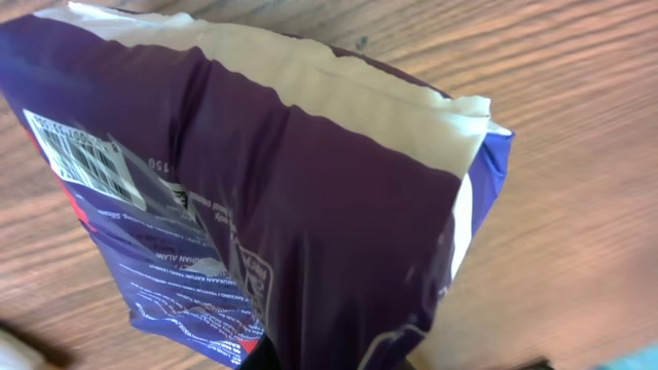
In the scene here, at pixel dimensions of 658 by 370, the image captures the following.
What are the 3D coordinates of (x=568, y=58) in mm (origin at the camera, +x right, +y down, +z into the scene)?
(154, -80, 210)

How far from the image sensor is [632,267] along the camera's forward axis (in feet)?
1.051

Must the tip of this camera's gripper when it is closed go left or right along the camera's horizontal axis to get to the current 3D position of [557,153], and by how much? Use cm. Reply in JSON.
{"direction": "right", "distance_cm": 17.0}

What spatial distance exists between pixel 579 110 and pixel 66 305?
0.375m

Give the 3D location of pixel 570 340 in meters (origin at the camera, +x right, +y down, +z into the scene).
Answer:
(0.265, 0.171, 0.358)

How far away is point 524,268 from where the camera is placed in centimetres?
29.2

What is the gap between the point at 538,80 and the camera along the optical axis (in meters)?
0.213

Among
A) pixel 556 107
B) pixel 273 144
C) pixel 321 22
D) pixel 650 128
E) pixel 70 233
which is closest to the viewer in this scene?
pixel 273 144

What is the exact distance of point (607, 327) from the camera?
0.359m

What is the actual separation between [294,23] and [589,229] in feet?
0.970

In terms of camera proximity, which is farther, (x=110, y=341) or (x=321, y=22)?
(x=110, y=341)

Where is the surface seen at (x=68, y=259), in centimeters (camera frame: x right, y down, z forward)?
(-16.2, 4.8, 20.8)

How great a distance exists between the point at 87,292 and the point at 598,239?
0.409 meters

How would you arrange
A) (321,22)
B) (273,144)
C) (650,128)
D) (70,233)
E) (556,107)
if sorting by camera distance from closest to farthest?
1. (273,144)
2. (321,22)
3. (70,233)
4. (556,107)
5. (650,128)

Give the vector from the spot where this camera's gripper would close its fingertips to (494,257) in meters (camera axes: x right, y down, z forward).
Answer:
(0.141, 0.027, 0.184)

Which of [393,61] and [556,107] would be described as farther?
[556,107]

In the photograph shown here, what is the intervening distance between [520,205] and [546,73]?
0.099m

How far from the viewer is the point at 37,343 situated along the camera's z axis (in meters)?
0.232

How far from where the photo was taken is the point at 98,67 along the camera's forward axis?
10.4 centimetres

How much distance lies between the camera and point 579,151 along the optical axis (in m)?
0.245

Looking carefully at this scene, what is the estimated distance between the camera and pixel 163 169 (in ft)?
0.322

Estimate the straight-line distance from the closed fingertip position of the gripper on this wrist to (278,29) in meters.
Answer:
0.142

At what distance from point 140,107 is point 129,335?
0.217m

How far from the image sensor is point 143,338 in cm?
24.7

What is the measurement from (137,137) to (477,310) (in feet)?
1.032

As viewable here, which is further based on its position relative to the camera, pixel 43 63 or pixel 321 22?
pixel 321 22

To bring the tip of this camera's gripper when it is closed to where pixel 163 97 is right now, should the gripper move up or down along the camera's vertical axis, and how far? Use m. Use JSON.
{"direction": "up", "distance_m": 0.061}
